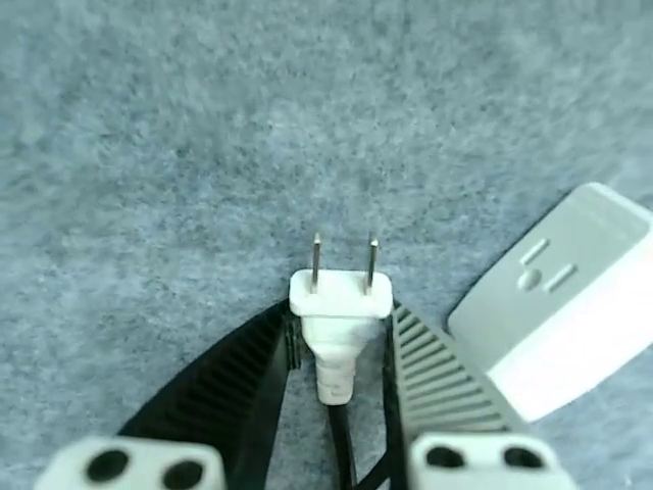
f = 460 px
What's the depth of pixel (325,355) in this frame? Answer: Around 128 mm.
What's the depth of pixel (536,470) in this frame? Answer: Around 74 mm.
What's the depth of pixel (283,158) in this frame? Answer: Around 133 mm.
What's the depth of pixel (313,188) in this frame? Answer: Around 137 mm.
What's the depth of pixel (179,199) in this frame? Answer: Around 138 mm.
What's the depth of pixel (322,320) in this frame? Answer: Around 124 mm.
